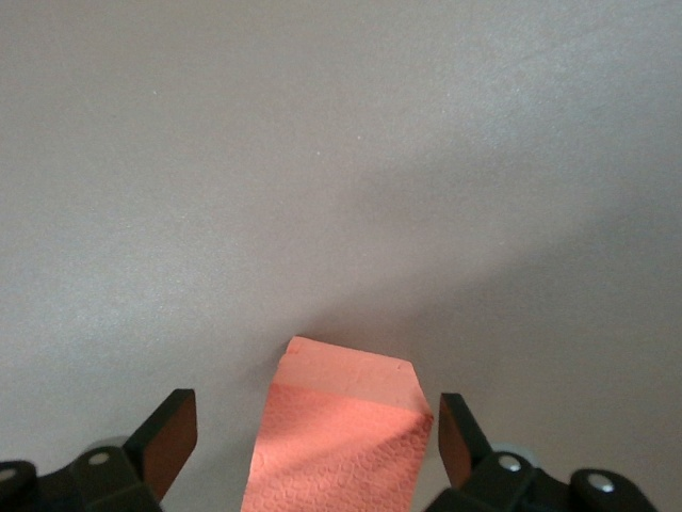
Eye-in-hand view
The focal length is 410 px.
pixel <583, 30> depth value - 0.184m
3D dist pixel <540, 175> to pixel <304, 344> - 0.134m
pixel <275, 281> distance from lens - 0.198m
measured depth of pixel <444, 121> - 0.189m
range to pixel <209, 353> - 0.202m
